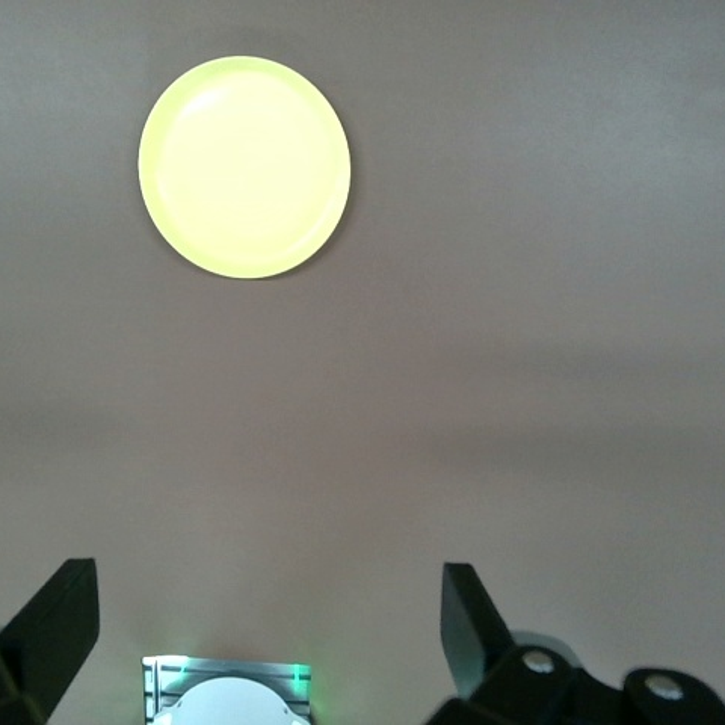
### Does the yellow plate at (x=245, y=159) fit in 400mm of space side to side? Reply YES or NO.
YES.

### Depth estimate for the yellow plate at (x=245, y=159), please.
Approx. 0.519m.

